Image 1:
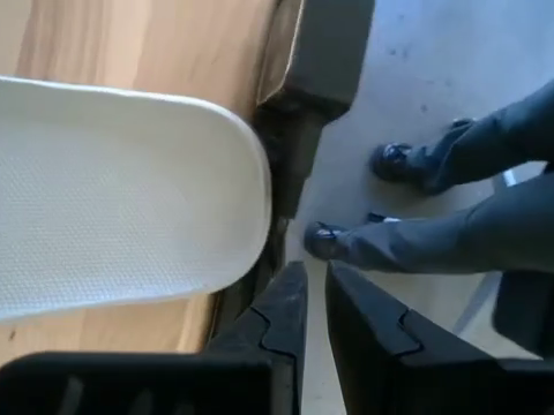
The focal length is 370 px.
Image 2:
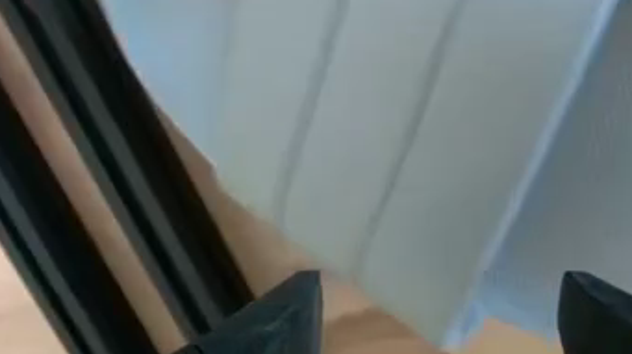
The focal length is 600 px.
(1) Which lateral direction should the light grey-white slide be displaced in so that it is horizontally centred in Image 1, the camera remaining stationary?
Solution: Right.
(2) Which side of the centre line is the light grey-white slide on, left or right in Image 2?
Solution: Right.
